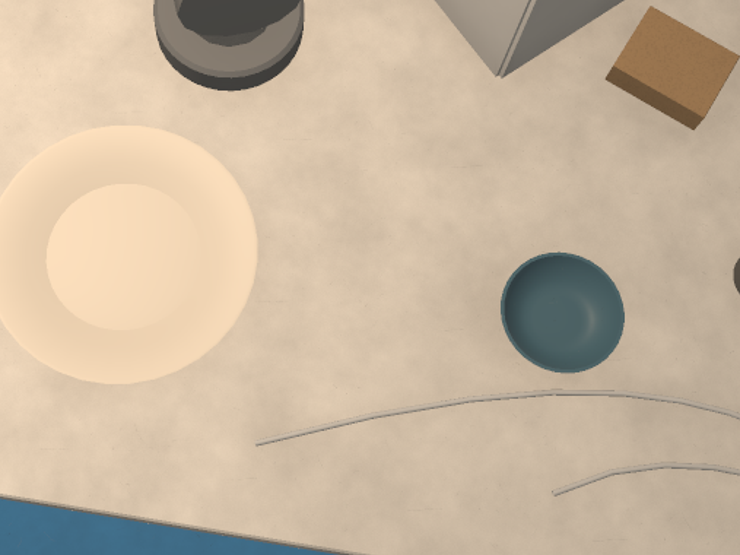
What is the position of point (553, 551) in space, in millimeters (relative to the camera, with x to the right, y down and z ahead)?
(146, 218, 990)

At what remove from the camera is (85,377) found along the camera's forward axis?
3.202 ft

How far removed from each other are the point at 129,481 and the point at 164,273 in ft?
0.571

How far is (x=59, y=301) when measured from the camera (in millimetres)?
1006

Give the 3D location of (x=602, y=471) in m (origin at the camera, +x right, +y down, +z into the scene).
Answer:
(0.189, 0.158, 1.012)

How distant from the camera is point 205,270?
1023mm

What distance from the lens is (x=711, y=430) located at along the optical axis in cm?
103.1

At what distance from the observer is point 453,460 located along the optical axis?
1003 mm

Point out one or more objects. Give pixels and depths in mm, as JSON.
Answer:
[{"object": "box", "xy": [672, 67], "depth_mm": 1090}, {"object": "bowl", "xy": [562, 313], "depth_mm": 1043}, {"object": "plate", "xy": [120, 254], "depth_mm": 1022}]

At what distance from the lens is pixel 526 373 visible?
1.030m

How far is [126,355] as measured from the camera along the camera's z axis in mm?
991

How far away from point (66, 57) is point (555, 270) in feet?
1.539

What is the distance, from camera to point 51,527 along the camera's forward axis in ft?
5.567
